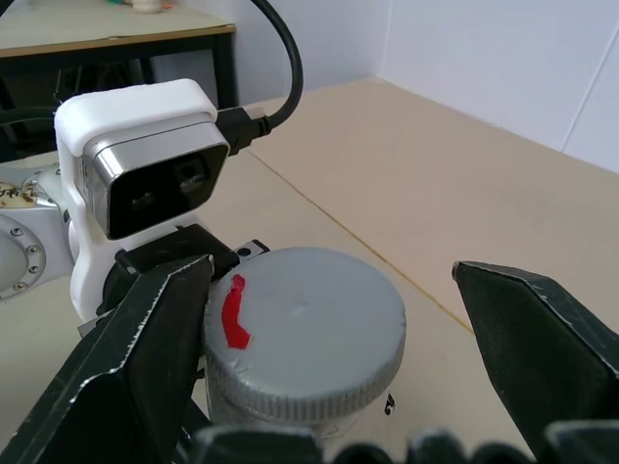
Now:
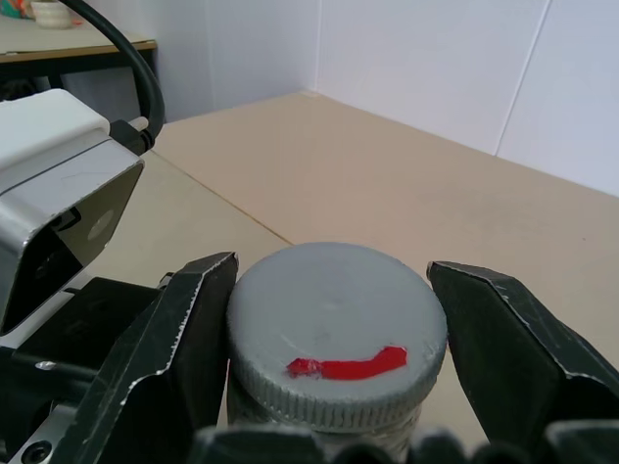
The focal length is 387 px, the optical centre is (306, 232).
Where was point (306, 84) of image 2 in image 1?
[375, 72]
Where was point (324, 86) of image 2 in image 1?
[393, 75]
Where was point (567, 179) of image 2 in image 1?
out of view
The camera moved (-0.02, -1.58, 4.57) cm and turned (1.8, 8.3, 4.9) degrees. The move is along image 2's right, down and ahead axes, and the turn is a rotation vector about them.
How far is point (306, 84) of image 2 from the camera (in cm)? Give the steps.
Match in image 1: (375, 72)
Lens distortion: small
With the camera's turn undone = (375, 72) rotated by (-1.8, -8.3, -4.9) degrees = (305, 85)
Disparity in x = 305 − 306 = -1 px, too small to triangulate
Depth ≈ 78.6 cm
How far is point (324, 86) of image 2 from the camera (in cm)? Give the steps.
Match in image 1: (393, 75)
Lens distortion: small
With the camera's turn undone = (393, 75) rotated by (-1.8, -8.3, -4.9) degrees = (322, 88)
Disparity in x = 322 − 324 = -2 px, too small to triangulate
Depth ≈ 75.8 cm
